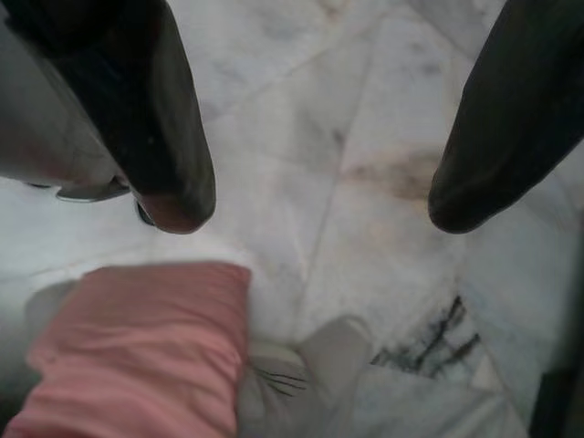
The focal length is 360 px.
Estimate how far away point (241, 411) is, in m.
0.425
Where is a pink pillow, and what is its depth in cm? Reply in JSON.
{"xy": [137, 338], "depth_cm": 42.2}
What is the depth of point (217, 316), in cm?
47.5
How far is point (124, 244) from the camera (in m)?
0.594
